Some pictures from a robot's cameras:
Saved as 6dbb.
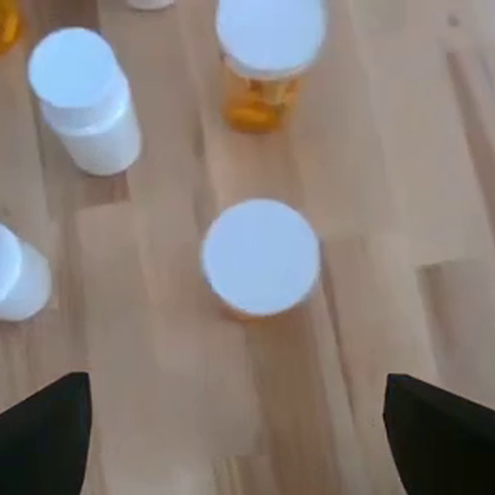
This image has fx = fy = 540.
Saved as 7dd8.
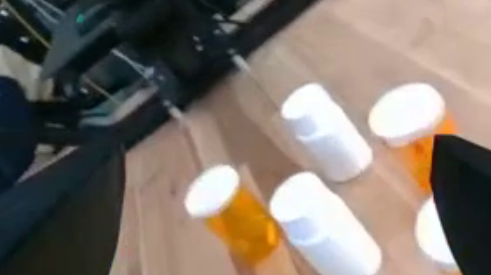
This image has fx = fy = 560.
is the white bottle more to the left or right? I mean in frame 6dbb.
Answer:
left
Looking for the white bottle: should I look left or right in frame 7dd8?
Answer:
right
